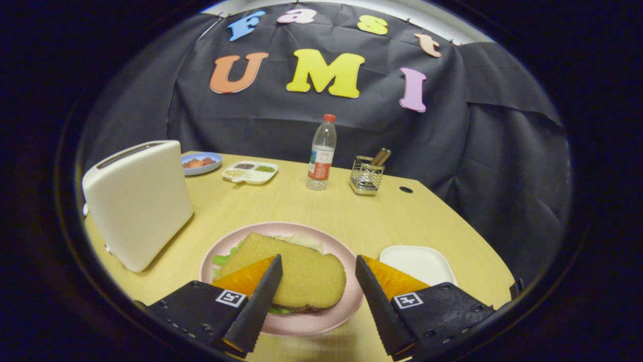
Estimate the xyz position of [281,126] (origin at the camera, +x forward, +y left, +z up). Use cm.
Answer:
(74.0, 19.3, 29.5)

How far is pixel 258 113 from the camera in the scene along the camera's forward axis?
0.704 m

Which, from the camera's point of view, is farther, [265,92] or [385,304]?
[265,92]

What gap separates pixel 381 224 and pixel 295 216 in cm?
19.8

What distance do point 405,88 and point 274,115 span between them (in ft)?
2.304

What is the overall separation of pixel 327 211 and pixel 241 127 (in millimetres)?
650

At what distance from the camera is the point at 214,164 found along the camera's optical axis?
18.79 inches

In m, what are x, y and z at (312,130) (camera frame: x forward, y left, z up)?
(0.760, 0.045, 0.275)

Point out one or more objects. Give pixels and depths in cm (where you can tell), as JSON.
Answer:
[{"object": "round pink plate", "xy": [312, 322]}, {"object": "spongy tan bread slice", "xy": [291, 273], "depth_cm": 13.8}]

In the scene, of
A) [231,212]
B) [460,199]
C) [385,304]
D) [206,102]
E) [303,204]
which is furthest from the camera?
[460,199]

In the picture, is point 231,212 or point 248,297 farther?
point 231,212

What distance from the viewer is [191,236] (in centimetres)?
21.4

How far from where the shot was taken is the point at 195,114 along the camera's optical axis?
64.0 cm

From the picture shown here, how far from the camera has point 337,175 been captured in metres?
0.620

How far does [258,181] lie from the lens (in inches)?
17.49

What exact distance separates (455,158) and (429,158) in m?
0.192

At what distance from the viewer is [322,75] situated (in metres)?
0.663

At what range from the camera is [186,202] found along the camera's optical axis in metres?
0.226
